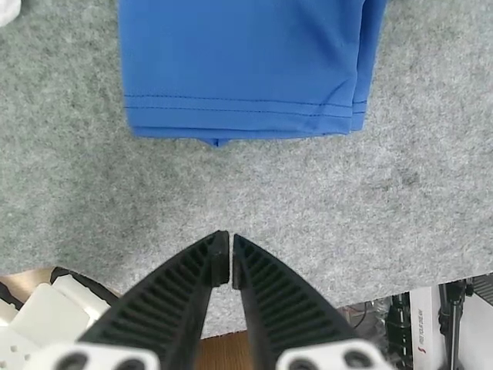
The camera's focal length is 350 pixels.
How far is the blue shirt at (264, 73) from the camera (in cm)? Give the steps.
Real span ≈ 15.1 cm
Endpoints: (121, 73), (372, 73)
Span in pixels = 372 − 121 = 251 px
Distance from the camera = focal length × real span / span in pixels = 350 × 15.1 / 251 = 21.1 cm
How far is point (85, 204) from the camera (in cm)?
23.9
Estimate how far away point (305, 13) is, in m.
0.198
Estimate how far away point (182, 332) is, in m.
0.082
